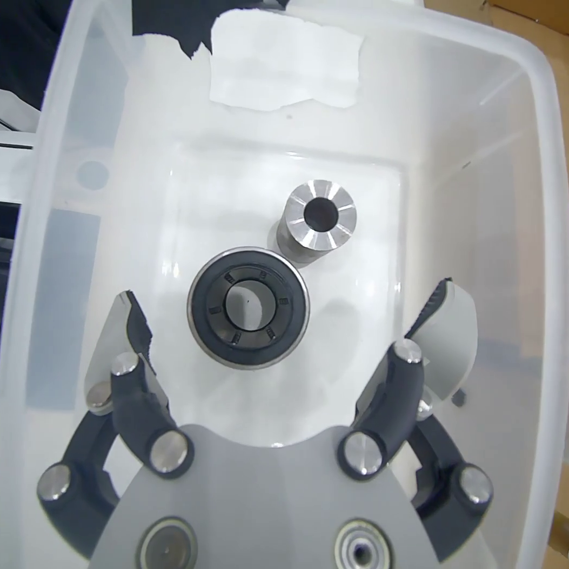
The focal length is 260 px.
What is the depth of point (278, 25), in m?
0.101
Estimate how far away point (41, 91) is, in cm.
40.2
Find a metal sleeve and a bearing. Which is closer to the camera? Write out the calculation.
Metal sleeve: at (319, 221), depth: about 13.6 cm
Bearing: at (205, 309), depth: about 10.7 cm
Comparison: 10.7 < 13.6
Closer: bearing
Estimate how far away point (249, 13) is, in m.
0.098
